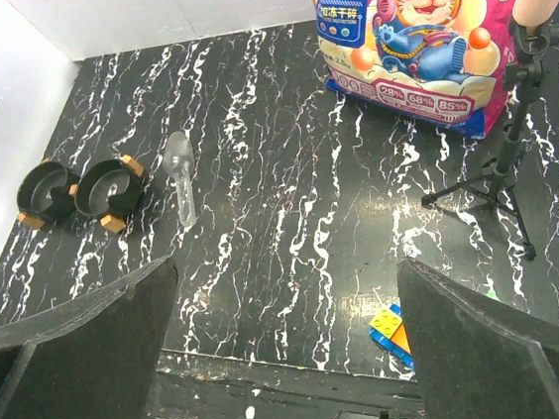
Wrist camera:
<question>Measure how far pixel x=52, y=230 and pixel x=149, y=134 are from each other. Give it in cm. Reply in plain English.</question>
<answer>Somewhere around 28.8 centimeters.</answer>
<question>Depth of pixel x=158, y=416 from the viewer in cm? Reply in plain English.</question>
<answer>About 59.0 centimeters.</answer>
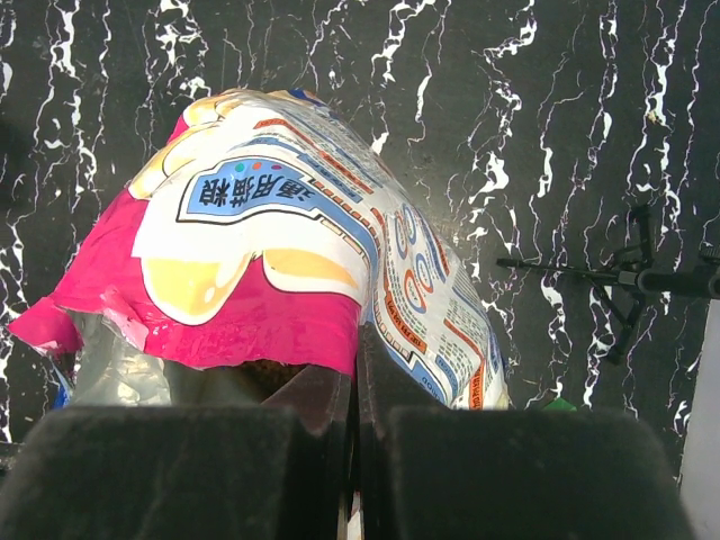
<question>Measure how far pixel x=299, y=259 and pixel x=422, y=180 are from each other. Give it in cm. Reply in plain English.</question>
<answer>Somewhere around 33.4 centimeters.</answer>
<question>Depth of pixel x=623, y=519 from the viewer in cm? Reply in plain English.</question>
<answer>About 2.9 centimeters.</answer>
